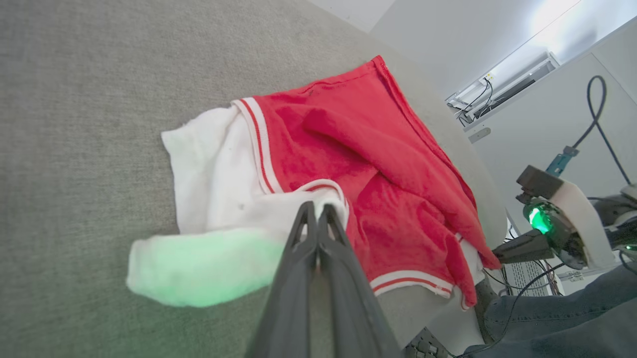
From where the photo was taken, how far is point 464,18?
2.674ft

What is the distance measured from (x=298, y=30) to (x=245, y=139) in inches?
6.99

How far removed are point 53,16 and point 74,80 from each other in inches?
1.99

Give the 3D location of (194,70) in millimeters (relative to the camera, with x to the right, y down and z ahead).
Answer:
(-86, -72, 172)

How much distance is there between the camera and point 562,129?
1.00 metres

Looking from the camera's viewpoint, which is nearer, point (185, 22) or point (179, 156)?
point (179, 156)

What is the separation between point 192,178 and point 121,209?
3.6cm

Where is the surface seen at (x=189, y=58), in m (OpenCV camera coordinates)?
(-0.091, -0.082, 0.174)

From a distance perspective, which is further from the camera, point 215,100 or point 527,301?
point 527,301

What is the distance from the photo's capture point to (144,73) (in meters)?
0.15

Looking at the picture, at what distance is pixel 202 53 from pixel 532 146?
1404 millimetres

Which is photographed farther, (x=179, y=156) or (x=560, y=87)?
(x=560, y=87)

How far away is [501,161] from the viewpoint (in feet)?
3.90

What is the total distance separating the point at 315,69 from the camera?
256 millimetres

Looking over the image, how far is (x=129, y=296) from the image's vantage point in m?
0.11

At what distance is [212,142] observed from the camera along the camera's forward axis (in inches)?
5.91

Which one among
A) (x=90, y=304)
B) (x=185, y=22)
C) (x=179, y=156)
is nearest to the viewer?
(x=90, y=304)

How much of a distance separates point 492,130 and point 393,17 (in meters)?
0.90

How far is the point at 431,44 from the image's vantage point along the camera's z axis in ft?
2.85

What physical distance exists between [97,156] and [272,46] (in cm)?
16.9

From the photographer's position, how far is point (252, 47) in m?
0.21

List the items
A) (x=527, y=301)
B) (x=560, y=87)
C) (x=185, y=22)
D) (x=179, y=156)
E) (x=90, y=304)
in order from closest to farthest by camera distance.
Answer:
(x=90, y=304) < (x=179, y=156) < (x=185, y=22) < (x=527, y=301) < (x=560, y=87)

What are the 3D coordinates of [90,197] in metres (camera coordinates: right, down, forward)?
(-0.108, 0.012, 0.114)
